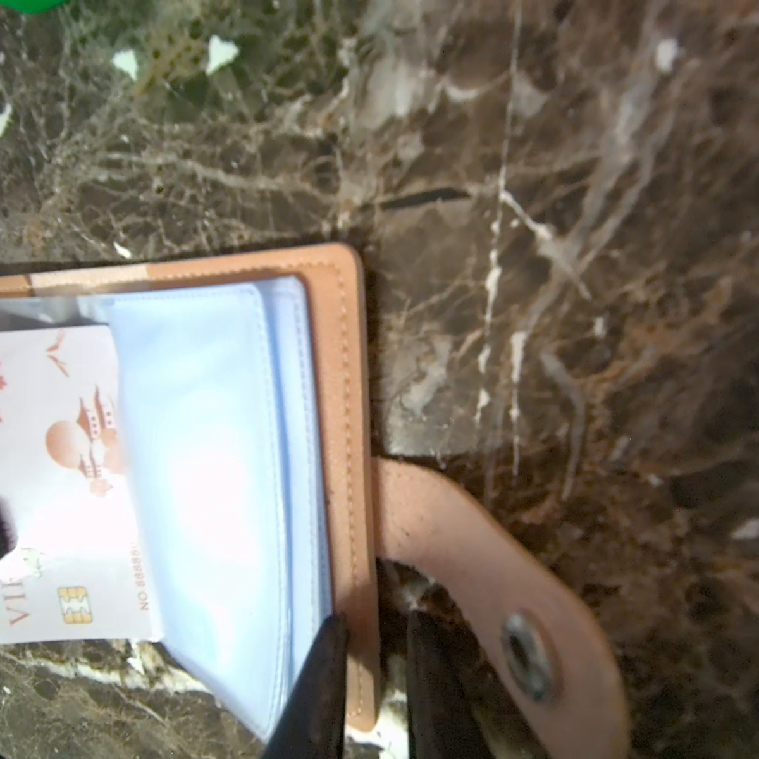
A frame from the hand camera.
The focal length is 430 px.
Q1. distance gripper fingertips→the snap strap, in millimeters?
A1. 32 millimetres, roughly.

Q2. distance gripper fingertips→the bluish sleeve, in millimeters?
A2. 51 millimetres, roughly.

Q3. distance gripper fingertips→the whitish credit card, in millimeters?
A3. 99 millimetres, roughly.

